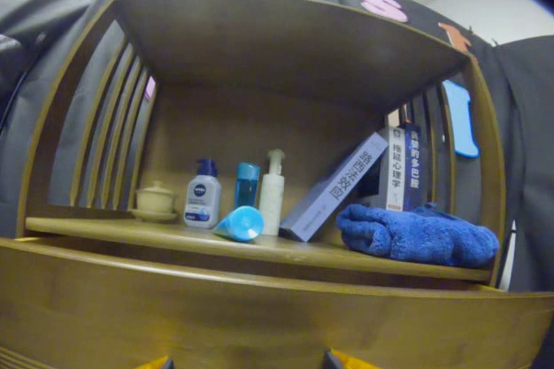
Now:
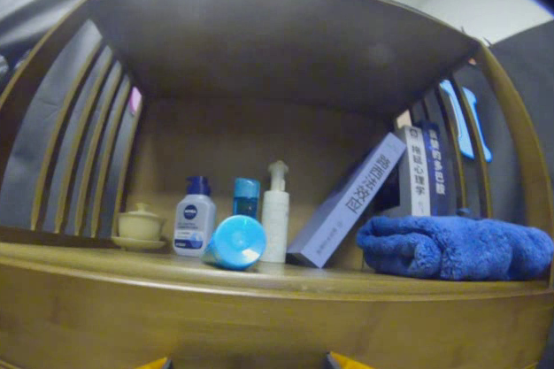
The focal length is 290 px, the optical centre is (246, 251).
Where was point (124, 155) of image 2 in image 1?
[141, 137]
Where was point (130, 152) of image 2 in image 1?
[146, 134]
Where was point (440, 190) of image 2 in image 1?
[414, 184]
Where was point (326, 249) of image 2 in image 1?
[311, 228]
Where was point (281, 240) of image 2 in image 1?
[276, 216]
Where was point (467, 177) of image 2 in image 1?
[439, 175]
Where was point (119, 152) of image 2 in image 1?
[137, 135]
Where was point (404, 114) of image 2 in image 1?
[394, 113]
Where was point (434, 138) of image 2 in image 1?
[414, 139]
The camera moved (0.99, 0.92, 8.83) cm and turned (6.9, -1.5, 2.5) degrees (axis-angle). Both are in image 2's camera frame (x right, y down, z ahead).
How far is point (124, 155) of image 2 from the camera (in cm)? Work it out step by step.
In image 1: (141, 137)
Lens distortion: too large to triangulate
Depth ~ 48.6 cm
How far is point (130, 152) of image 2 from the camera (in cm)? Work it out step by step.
In image 1: (146, 134)
Lens distortion: too large to triangulate
Depth ~ 49.9 cm
